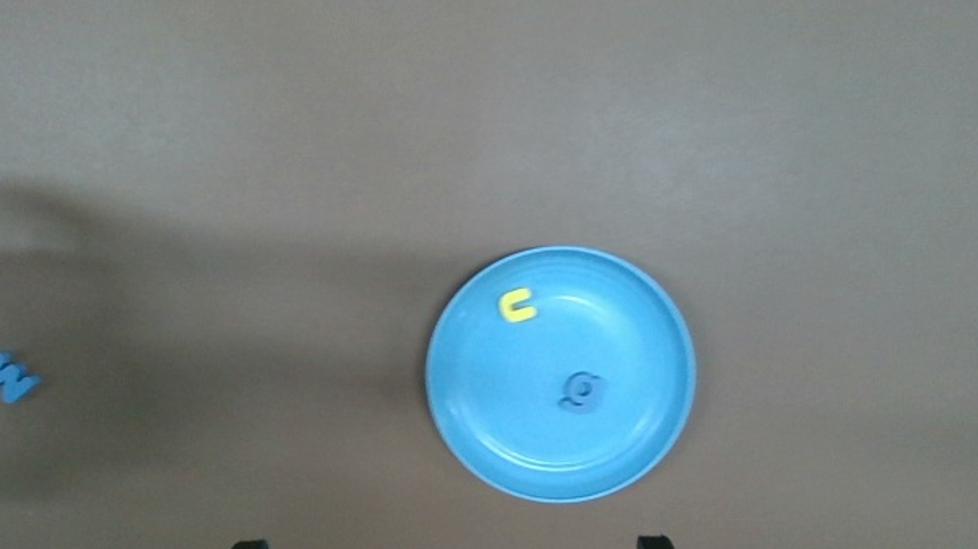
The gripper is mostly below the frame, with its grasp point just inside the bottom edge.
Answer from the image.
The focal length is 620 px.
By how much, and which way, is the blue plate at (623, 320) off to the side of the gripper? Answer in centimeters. 11.0 centimeters to the right.
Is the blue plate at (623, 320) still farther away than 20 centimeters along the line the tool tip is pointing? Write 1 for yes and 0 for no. 1
